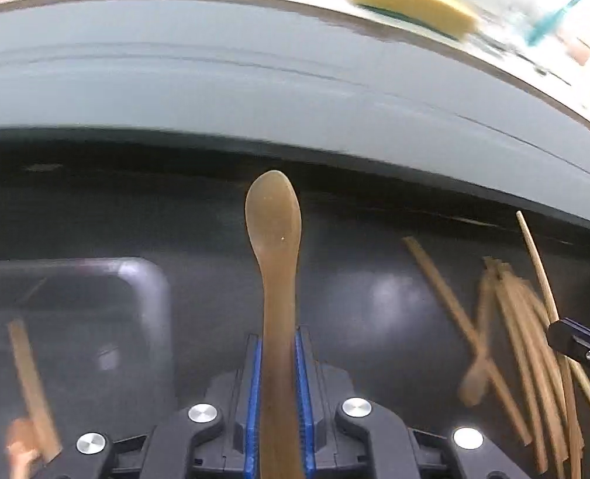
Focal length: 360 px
From the viewpoint of this photo, the surface at 530,456 is 241 millimeters away.
The scene depth at the surface at 129,196 is 295 millimeters.
From where the picture was taken, the surface at 577,173 is about 336 millimeters away.
Measured from the camera, the surface at 20,229 is 250 millimeters away.
The distance between the lens and the surface at 172,284 is 261 millimeters.
